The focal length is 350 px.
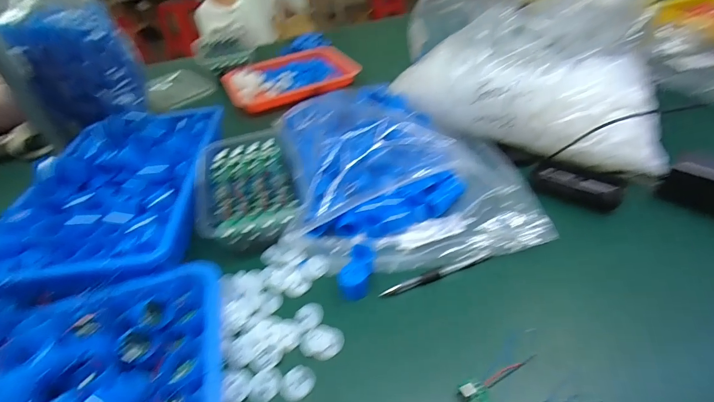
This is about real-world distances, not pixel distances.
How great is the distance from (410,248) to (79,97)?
0.739 m

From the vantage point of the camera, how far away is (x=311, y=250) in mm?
443

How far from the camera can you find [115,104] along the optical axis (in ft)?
2.292

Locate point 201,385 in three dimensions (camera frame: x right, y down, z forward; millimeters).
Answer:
(-138, 163, 314)

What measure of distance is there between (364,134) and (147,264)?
299 mm

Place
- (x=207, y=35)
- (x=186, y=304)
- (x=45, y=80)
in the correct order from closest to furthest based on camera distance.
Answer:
(x=186, y=304) → (x=45, y=80) → (x=207, y=35)

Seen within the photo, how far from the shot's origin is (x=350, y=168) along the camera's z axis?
17.81 inches

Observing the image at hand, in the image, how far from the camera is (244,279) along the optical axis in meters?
0.415

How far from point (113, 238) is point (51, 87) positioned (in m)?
0.466

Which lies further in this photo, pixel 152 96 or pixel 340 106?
pixel 152 96

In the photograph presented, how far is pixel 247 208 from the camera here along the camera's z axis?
455mm

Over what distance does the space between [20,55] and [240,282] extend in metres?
0.620

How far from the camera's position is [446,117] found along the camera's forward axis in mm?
574

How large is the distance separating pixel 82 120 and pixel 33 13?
20.6cm

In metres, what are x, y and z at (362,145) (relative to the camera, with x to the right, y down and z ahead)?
(0.007, -0.071, 0.459)

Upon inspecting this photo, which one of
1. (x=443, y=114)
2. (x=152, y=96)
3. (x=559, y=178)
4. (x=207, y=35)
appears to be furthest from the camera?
(x=207, y=35)

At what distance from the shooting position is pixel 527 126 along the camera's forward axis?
1.631 ft

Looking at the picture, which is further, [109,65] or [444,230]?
[109,65]

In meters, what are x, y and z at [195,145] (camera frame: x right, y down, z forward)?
(-0.256, -0.088, 0.562)

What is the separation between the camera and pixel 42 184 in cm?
50.5

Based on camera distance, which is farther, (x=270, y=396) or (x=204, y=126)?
(x=204, y=126)

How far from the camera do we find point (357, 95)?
632mm

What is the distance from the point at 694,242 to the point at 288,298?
466mm
